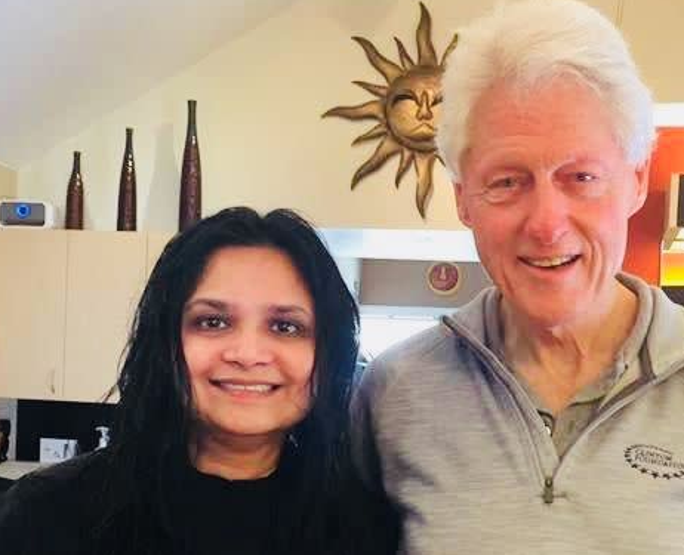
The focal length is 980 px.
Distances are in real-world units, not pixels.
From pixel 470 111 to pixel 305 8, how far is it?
11.5 feet

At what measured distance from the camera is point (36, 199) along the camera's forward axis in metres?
4.85

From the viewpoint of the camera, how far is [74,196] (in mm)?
4693

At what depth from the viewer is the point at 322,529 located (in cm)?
143

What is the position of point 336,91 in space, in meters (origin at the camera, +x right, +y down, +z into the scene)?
(-0.02, -0.88, 4.63)

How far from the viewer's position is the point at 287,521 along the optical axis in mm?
1426

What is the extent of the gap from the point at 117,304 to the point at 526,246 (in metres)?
3.52

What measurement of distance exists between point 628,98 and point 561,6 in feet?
0.50

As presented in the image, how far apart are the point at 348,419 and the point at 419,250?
3.84 meters

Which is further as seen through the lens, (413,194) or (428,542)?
(413,194)

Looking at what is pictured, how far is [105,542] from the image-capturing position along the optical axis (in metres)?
1.35

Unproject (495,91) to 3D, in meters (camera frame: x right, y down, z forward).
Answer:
(0.21, -0.25, 1.30)

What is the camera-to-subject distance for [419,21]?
4.52 m

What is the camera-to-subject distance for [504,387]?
1.35 meters

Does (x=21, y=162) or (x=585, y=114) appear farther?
(x=21, y=162)

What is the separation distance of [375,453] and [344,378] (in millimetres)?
132

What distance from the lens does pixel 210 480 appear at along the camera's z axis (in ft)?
4.68

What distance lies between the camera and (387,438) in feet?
4.75

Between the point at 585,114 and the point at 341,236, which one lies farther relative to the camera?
the point at 341,236

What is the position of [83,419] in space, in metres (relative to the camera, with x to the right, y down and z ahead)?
(-1.30, 0.71, 5.03)

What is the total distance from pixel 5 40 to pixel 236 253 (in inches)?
96.6
